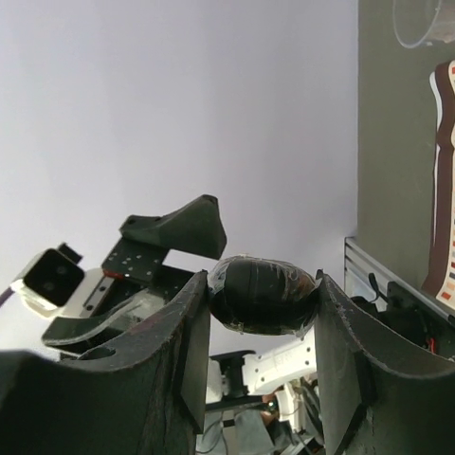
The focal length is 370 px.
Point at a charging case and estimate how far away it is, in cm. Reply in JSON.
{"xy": [263, 297], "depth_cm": 12.1}
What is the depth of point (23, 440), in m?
0.032
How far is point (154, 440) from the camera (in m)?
0.065
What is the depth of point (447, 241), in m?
0.482
